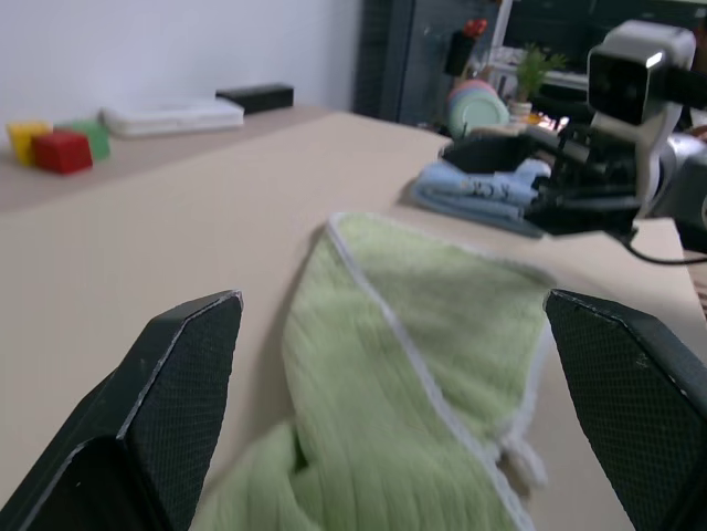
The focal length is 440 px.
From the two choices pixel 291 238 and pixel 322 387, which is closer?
pixel 322 387

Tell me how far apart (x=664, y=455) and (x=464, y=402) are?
0.189 m

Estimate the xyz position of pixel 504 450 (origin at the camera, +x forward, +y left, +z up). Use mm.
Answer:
(225, -81, -97)

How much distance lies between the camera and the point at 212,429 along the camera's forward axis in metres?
0.083

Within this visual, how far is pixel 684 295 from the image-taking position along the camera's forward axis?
0.390 m

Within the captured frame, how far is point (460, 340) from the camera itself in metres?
0.294

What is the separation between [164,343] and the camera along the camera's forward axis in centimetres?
6.9

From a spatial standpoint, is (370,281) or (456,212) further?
(456,212)

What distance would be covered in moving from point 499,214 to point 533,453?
0.311 m

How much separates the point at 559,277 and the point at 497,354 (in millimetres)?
152

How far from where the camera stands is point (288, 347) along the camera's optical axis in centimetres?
27.2

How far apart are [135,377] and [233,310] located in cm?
3.5

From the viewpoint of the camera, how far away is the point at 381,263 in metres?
0.381

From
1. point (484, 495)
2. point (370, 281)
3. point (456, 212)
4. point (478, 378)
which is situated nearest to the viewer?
point (484, 495)

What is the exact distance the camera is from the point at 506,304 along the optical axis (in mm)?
343

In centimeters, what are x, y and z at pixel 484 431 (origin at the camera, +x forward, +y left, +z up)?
(23.1, -7.2, -8.9)

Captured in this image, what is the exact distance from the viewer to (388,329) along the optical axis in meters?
0.291
